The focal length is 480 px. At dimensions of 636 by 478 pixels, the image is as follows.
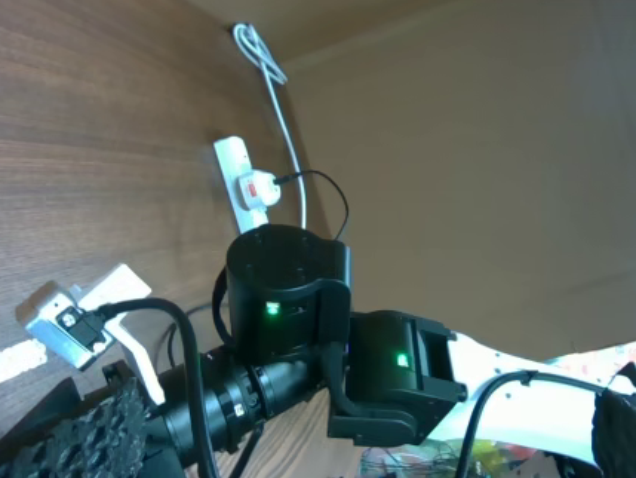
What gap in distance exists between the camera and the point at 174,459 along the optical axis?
0.815 ft

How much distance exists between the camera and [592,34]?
33.77 inches

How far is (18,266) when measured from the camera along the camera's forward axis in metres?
0.353

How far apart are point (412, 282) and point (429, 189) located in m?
0.202

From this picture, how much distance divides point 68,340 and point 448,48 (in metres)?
0.903

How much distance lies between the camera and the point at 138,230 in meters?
0.479

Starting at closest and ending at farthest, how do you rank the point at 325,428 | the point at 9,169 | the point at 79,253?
1. the point at 9,169
2. the point at 79,253
3. the point at 325,428

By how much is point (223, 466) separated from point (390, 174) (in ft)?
2.209

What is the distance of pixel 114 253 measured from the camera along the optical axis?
1.451ft

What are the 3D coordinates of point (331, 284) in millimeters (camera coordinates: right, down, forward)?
(8, 24, 256)

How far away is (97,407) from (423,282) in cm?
96.4

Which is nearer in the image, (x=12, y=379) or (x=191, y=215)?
(x=12, y=379)

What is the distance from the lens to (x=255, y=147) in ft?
2.644

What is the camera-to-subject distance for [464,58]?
36.73 inches

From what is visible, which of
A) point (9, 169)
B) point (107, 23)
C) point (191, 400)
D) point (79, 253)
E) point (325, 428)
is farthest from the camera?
point (325, 428)

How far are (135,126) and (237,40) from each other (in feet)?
1.279

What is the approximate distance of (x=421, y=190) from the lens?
0.988 m

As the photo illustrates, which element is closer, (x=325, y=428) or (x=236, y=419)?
(x=236, y=419)

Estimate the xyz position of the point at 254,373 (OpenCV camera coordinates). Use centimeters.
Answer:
(-3.6, 7.8, 28.6)

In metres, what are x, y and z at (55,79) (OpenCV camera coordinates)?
(-0.219, -0.135, 0.435)

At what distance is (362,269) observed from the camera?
3.425 ft

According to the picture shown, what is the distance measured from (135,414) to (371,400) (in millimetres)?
211

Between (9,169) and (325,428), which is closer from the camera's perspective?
(9,169)
